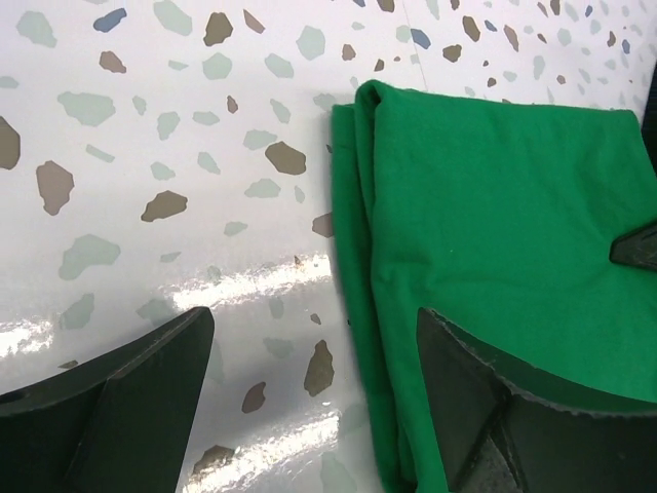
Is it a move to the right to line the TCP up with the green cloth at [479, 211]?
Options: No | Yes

Yes

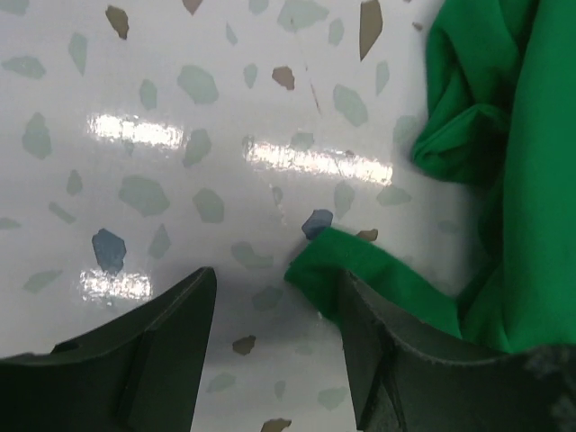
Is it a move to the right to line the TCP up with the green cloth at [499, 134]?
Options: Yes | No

Yes

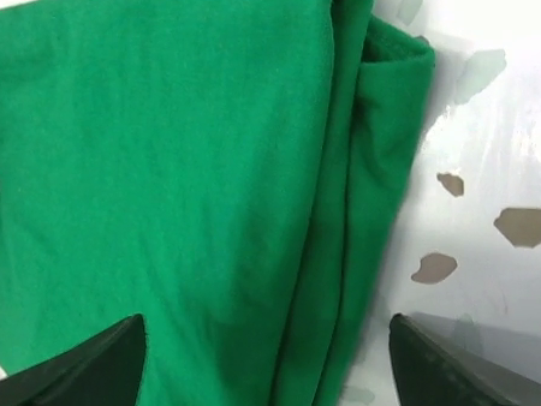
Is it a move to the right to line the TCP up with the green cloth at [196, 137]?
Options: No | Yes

No

